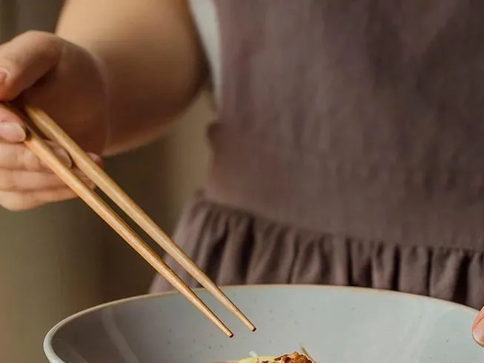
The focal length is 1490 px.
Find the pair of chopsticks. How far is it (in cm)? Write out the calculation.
Position in the image: (124, 204)
Endpoints: (2, 104), (253, 329)
Apparent size = √((253 - 2)² + (329 - 104)²) = 337 px
Actual size ≈ 16.9 cm
Depth = focal length × actual size / apparent size = 1490 × 16.9 / 337 = 74.7 cm
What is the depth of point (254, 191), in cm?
98.6
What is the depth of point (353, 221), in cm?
95.0
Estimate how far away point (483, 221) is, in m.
0.92
